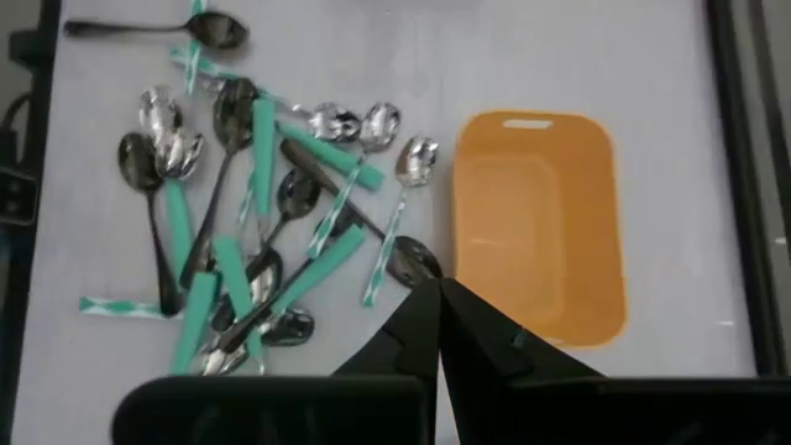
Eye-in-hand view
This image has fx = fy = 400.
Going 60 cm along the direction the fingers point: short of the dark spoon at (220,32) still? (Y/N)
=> N
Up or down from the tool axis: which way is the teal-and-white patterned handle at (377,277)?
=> down
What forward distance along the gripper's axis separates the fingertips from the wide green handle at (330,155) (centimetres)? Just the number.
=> 29
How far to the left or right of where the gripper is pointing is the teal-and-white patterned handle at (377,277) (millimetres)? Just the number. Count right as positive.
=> -29
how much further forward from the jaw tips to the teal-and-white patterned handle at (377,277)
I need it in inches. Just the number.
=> 10
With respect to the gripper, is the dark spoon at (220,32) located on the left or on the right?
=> left
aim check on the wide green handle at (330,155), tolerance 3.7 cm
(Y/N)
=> N
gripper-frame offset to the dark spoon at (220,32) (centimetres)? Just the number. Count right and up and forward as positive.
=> -18, 10, 34
